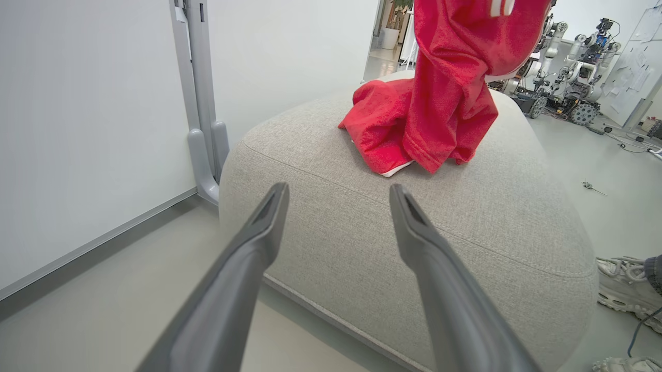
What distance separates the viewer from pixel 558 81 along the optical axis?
2.224 meters

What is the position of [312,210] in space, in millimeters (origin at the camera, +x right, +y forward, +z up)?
(-24, 332, -42)

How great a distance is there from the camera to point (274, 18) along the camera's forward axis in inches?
25.85

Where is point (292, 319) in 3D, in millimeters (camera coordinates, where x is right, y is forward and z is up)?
(-73, 474, -265)

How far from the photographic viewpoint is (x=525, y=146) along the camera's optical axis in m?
0.438

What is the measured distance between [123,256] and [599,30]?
3408 millimetres

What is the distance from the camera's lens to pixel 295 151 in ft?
1.192

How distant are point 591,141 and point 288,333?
2657 mm

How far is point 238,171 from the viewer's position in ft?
1.250

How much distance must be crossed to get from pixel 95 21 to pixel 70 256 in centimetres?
40.3

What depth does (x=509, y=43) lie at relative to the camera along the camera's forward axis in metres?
0.235

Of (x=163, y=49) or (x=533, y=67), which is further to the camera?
(x=533, y=67)

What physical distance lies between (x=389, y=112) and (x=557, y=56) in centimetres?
292.2

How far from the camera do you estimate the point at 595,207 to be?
109.4cm

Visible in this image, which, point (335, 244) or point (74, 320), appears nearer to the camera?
point (335, 244)

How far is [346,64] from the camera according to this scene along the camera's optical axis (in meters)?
1.107

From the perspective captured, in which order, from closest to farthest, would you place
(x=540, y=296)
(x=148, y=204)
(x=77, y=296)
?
(x=540, y=296), (x=77, y=296), (x=148, y=204)

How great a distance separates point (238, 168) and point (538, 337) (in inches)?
16.60

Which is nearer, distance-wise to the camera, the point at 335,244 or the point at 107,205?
the point at 335,244

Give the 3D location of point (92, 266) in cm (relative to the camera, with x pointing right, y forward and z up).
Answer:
(-47.5, 48.4, -17.6)

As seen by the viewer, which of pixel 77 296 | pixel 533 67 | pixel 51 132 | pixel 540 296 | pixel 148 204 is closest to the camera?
pixel 540 296

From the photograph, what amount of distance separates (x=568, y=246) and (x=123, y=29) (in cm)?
68.6

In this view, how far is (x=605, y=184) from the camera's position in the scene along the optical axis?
1.311 meters
